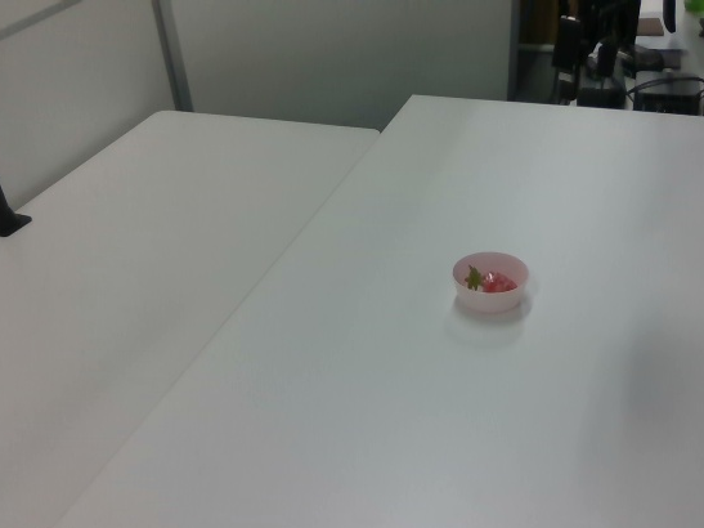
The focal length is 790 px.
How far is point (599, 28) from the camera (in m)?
0.93
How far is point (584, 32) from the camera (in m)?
0.94
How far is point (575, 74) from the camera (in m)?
0.95
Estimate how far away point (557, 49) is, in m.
0.93
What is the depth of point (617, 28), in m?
0.97
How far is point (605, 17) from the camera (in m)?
0.95
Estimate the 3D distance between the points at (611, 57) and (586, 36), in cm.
8.8
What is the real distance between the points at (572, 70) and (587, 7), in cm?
7.1
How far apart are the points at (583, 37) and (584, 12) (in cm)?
3.4
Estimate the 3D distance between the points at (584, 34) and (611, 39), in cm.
7.3
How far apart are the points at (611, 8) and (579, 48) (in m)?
0.07
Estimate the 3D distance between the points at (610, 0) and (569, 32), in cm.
5.8
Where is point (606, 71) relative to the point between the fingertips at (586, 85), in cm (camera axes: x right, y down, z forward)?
3.2, -2.4, 1.8
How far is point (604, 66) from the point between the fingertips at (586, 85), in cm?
4.4
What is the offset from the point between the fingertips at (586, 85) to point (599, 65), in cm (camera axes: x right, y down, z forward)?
2.3, -3.3, 2.1
